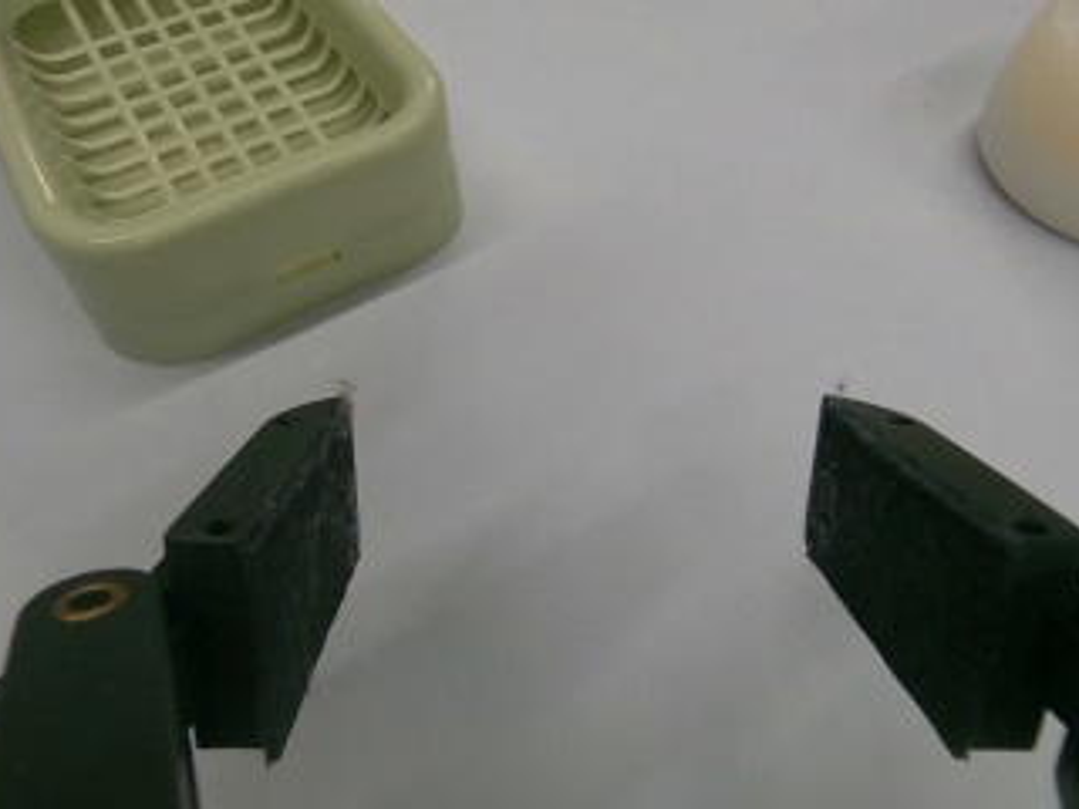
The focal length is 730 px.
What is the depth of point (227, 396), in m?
0.148
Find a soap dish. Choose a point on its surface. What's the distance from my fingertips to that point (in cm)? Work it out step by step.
Where the fingertips would meet: pixel (568, 453), depth ≈ 11.4 cm
Soap dish: pixel (220, 136), depth ≈ 16.7 cm
Forward = object depth - fingertip depth = 16.7 - 11.4 = 5.3 cm
Right of the fingertips ≈ -7.5 cm
Down from the fingertips ≈ -6.9 cm
Total distance = √(forward² + right² + down²) = √(5.3² + (-7.5)² + (-6.9)²) = 11.5 cm
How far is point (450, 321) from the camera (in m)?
0.158
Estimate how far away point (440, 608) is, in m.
0.126
